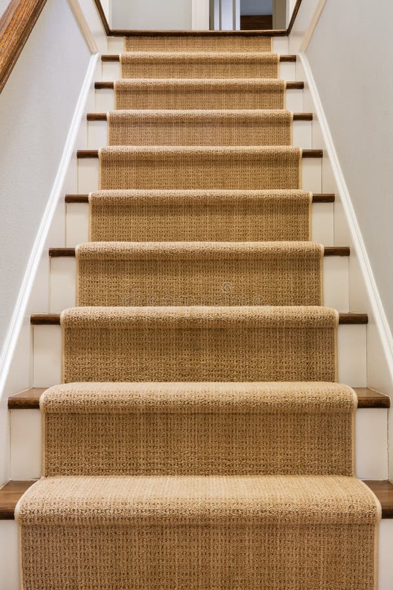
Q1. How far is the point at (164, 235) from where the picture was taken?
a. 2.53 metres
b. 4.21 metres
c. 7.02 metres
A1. a

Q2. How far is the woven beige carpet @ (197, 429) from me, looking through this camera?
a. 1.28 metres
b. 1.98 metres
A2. b

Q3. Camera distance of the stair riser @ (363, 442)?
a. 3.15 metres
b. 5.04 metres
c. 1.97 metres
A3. c

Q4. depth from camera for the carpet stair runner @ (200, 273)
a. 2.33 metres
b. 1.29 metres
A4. a

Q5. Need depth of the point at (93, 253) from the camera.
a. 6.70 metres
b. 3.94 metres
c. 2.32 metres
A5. c

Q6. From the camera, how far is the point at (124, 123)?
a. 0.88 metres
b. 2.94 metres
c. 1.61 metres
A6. b

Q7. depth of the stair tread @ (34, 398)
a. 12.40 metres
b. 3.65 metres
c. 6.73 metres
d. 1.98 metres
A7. d

